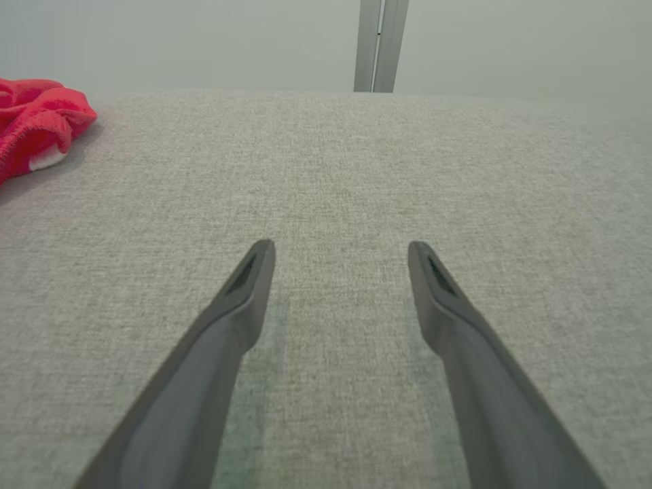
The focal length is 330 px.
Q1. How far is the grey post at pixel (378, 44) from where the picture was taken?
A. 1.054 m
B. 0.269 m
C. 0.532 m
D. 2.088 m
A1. C

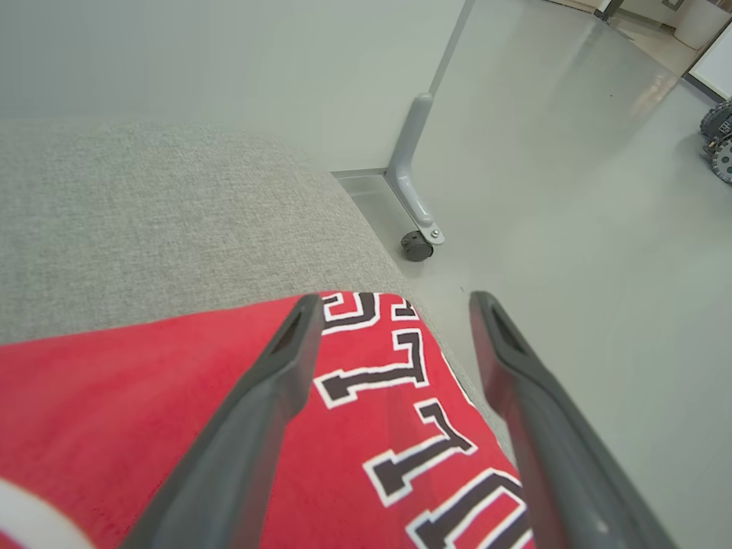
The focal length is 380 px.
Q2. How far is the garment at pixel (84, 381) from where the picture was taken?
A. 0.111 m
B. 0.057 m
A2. A

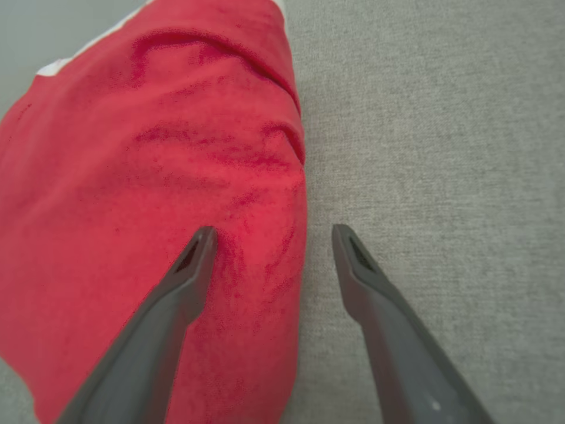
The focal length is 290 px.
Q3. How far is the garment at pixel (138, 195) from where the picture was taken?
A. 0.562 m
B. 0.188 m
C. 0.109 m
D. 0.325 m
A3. C

